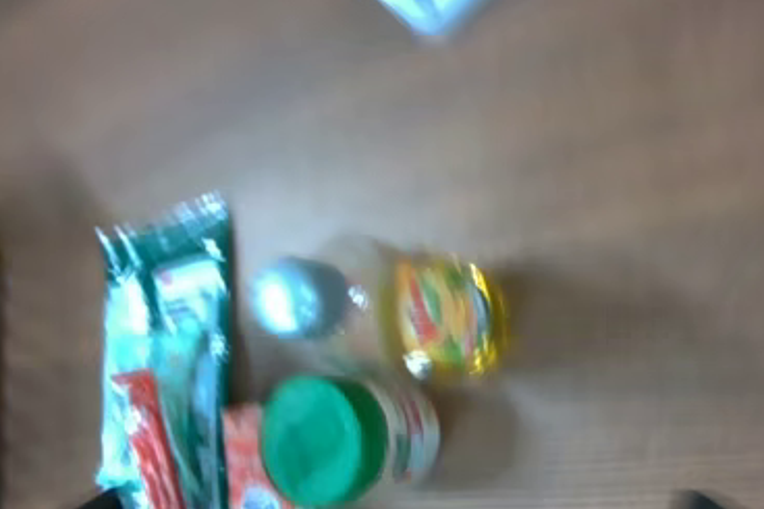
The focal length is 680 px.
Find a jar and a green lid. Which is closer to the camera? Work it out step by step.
Jar: pixel (335, 289), depth: about 25.3 cm
Green lid: pixel (324, 424), depth: about 33.1 cm
Depths: 25.3 < 33.1
Closer to the camera: jar
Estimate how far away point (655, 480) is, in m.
0.326
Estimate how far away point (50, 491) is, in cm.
57.6
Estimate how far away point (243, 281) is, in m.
0.485
